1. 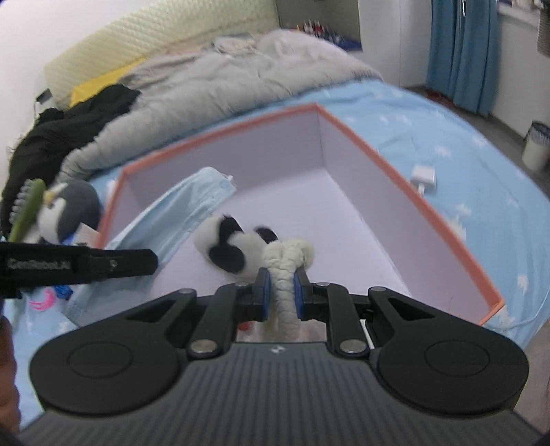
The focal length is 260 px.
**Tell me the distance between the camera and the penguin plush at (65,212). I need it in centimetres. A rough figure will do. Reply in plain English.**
From where the picture was taken, the penguin plush at (65,212) is about 35 centimeters away.

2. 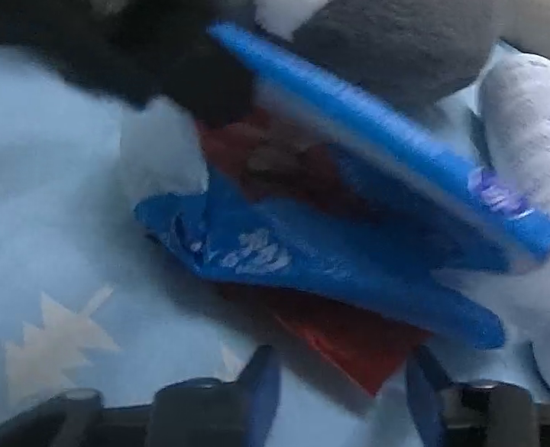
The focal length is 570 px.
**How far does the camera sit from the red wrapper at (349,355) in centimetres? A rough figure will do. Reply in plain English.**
Along the camera's viewing axis, the red wrapper at (349,355) is 17 centimeters out.

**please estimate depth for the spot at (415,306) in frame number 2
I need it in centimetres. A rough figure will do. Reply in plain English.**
The z-distance from the camera to the spot at (415,306) in frame number 2 is 19 centimeters.

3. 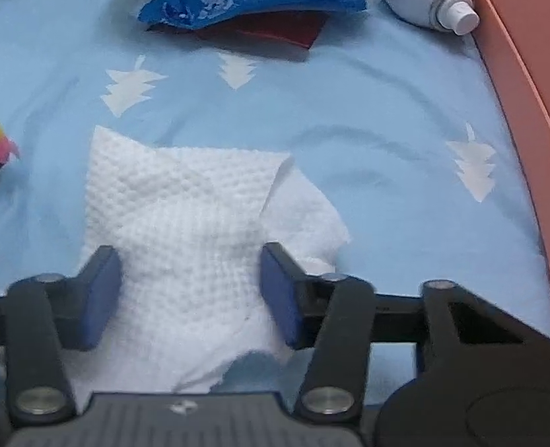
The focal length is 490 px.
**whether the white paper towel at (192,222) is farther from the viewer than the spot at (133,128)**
no

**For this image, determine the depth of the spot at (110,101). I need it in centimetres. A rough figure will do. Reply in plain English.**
Seen from the camera, the spot at (110,101) lies at a depth of 22 centimeters.

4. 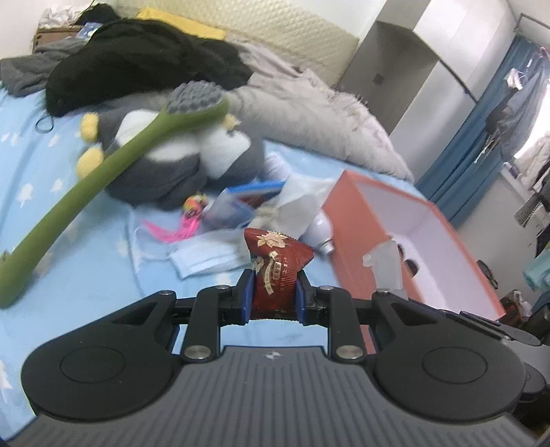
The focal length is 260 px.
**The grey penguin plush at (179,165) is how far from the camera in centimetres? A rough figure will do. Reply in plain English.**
The grey penguin plush at (179,165) is at a depth of 35 centimeters.

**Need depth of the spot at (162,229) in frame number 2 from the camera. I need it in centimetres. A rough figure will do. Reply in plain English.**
In camera coordinates, the spot at (162,229) in frame number 2 has a depth of 18 centimeters.

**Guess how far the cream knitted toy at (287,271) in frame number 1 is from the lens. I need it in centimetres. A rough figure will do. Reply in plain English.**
Relative to the camera, the cream knitted toy at (287,271) in frame number 1 sits at a depth of 14 centimeters.

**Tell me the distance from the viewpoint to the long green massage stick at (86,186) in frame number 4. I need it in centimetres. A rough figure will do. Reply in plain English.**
The camera's distance to the long green massage stick at (86,186) in frame number 4 comes out to 24 centimeters.

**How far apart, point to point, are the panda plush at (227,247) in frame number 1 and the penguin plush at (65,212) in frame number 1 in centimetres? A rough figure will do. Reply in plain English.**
The panda plush at (227,247) in frame number 1 and the penguin plush at (65,212) in frame number 1 sit about 35 centimeters from each other.

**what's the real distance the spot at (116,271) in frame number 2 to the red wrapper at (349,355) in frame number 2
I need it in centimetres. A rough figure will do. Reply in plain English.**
In the real scene, the spot at (116,271) in frame number 2 and the red wrapper at (349,355) in frame number 2 are separated by 8 centimeters, point to point.

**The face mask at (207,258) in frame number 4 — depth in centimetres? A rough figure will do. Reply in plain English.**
The camera is separated from the face mask at (207,258) in frame number 4 by 32 centimeters.

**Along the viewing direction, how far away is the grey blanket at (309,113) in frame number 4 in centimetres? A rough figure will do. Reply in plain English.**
The grey blanket at (309,113) in frame number 4 has a depth from the camera of 69 centimeters.

